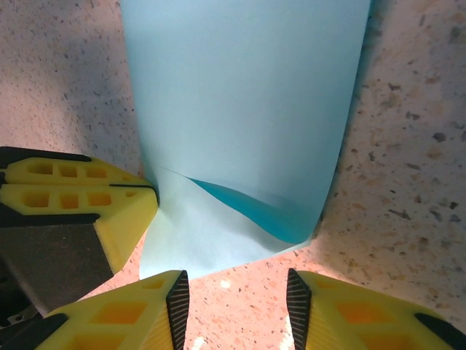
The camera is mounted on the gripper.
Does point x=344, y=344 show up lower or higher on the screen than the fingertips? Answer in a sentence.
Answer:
In the image, point x=344, y=344 appears lower than the fingertips.
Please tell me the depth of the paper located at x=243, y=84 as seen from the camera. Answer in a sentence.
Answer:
The camera depth at the paper is 9.6 centimetres.
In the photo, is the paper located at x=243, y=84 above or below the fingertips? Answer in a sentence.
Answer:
In the photo, the paper located at x=243, y=84 is above the fingertips.
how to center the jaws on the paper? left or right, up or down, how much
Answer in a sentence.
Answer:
The planar move that aligns the end effector with the paper is 0.2 centimetres to the right and 5.8 centimetres up.
